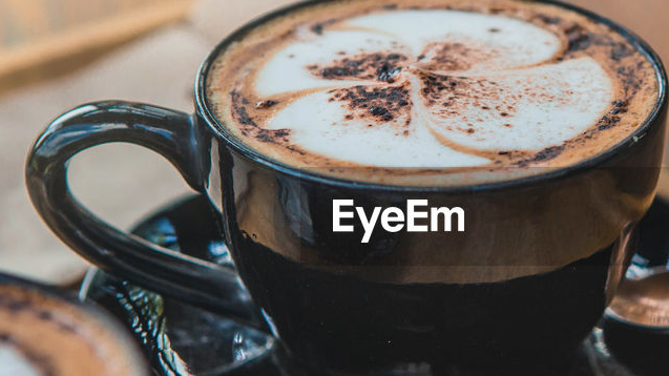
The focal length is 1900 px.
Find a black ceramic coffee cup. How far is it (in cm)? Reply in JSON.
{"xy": [381, 282], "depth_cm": 37.7}
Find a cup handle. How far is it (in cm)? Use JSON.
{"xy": [109, 237], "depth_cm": 40.9}
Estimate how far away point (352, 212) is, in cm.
36.6
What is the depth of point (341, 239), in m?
0.372
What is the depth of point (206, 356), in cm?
41.9
